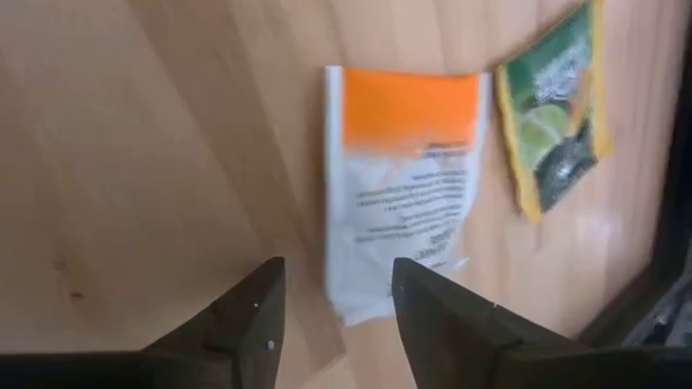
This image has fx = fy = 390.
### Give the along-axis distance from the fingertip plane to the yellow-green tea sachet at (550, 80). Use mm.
69 mm.

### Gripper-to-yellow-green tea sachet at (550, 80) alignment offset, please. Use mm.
Right by 89 mm, up by 50 mm.

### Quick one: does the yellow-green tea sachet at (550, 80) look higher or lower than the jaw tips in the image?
Higher.

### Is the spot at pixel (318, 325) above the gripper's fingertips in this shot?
No.

